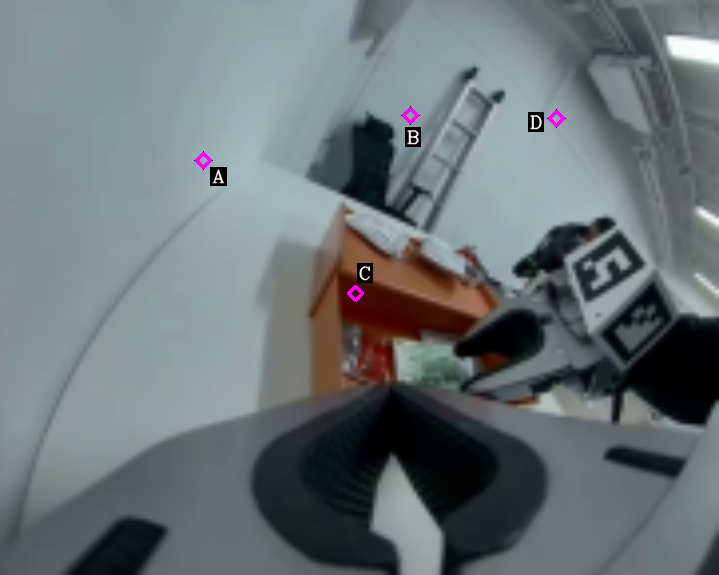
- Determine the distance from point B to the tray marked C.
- Somewhere around 233.9 cm.
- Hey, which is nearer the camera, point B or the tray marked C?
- the tray marked C
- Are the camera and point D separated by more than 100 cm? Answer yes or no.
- yes
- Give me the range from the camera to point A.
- Roughly 24.8 cm.
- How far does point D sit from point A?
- Looks like 346.3 cm.
